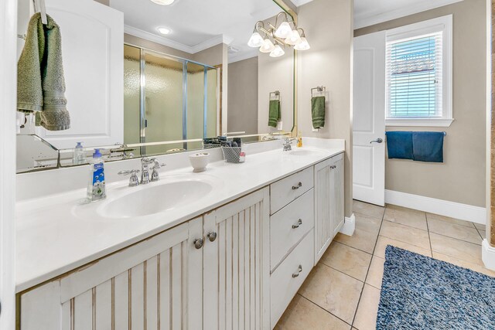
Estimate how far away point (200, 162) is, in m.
1.170
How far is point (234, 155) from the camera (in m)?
1.431
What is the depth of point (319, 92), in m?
2.145
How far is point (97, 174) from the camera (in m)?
0.762
